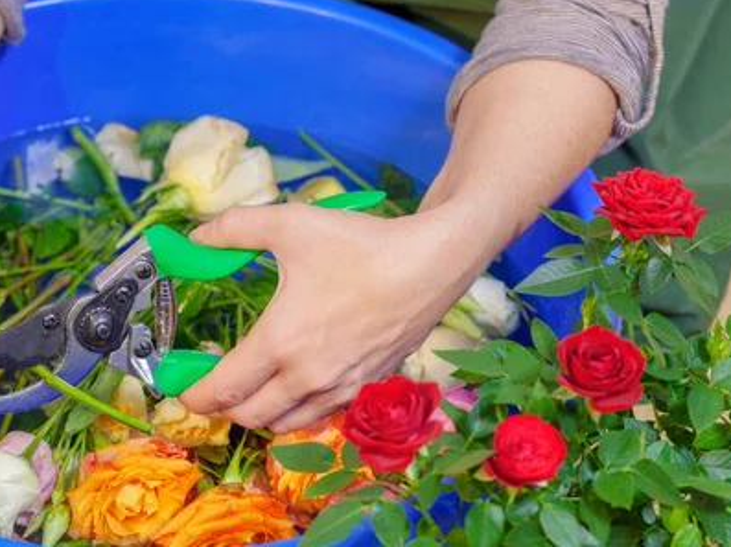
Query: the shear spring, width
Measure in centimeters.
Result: 0.9 cm
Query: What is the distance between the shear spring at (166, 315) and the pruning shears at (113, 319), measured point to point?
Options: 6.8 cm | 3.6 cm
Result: 3.6 cm
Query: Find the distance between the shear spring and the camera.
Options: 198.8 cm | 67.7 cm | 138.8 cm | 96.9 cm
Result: 96.9 cm
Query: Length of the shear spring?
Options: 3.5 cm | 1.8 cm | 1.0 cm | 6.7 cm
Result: 3.5 cm
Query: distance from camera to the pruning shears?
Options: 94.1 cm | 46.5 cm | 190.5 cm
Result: 94.1 cm
